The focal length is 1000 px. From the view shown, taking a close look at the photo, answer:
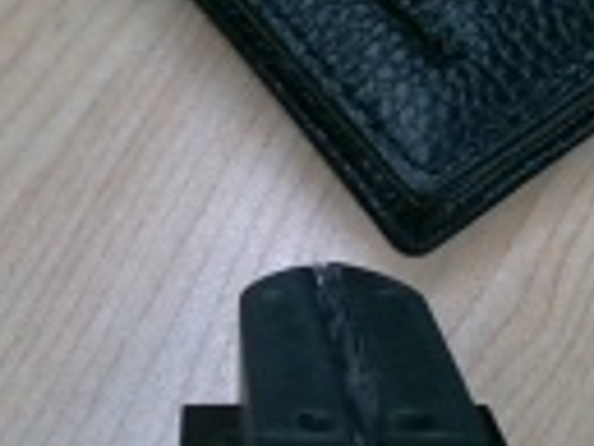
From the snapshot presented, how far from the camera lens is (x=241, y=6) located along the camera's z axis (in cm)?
12.9

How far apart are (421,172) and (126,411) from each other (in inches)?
1.82

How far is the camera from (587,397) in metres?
0.123

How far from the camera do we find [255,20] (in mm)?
128

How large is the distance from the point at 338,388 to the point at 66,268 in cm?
5.7

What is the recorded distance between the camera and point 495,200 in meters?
0.131

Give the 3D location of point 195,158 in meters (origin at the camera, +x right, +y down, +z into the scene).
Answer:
(-0.014, -0.009, 0.137)

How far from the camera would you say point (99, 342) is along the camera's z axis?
0.126 m

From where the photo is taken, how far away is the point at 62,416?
4.81 inches

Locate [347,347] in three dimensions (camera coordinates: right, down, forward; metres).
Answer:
(0.004, 0.011, 0.091)

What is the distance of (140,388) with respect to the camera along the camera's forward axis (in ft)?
0.406

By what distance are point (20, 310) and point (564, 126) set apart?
7.2 centimetres

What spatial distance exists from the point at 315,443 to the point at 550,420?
5.3cm

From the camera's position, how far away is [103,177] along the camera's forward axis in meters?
0.136

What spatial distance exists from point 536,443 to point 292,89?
0.055 meters

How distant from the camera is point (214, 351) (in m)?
0.126

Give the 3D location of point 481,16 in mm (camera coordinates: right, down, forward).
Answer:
(22, -25, 127)
